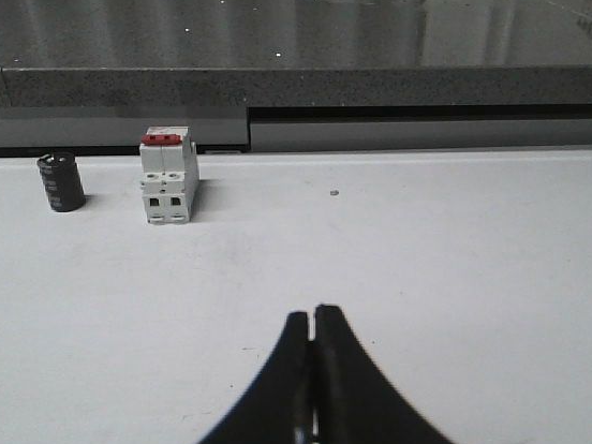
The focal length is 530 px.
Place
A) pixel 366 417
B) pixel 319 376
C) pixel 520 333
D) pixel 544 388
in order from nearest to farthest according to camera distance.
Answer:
pixel 366 417
pixel 319 376
pixel 544 388
pixel 520 333

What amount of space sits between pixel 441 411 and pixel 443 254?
15.0cm

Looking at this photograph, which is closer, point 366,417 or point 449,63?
point 366,417

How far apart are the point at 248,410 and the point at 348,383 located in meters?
0.016

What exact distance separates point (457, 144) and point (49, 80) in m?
0.425

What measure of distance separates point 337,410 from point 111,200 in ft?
1.492

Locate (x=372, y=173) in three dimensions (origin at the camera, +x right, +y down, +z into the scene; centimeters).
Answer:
(7.9, -5.0, 53.8)

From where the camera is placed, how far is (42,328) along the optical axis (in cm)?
35.6

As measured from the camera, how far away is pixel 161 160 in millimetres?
443

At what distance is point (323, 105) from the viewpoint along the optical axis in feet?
1.759

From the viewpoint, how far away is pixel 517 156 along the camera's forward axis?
1.856ft

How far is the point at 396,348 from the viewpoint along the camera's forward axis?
1.106 feet

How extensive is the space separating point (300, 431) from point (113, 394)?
0.272 metres

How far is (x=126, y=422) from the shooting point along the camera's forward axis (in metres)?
0.295

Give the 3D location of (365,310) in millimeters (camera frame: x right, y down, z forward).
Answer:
(48, 61, 367)

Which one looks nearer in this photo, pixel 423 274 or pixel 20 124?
pixel 423 274

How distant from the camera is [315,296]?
1.245 feet

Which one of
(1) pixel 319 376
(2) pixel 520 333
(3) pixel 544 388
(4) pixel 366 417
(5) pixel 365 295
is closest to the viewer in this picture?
(4) pixel 366 417

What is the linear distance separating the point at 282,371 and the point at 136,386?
25.5cm

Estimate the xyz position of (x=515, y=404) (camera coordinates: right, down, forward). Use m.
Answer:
(0.124, 0.103, 0.301)

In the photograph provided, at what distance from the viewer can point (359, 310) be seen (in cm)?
36.7

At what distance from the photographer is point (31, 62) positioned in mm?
533
